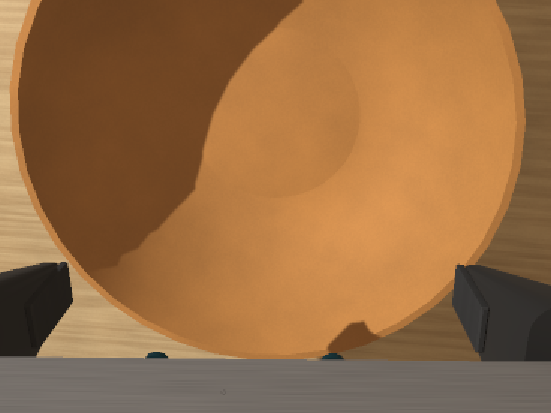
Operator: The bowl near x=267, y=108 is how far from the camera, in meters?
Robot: 0.24 m.
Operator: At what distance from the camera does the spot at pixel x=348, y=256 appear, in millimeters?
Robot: 247 mm.
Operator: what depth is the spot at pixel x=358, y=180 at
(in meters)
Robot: 0.25 m.
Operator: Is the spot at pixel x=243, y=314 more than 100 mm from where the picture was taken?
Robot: Yes.
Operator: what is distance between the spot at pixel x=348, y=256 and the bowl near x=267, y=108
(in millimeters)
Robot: 75 mm.
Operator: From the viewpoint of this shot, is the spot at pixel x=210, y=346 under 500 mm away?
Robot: Yes.
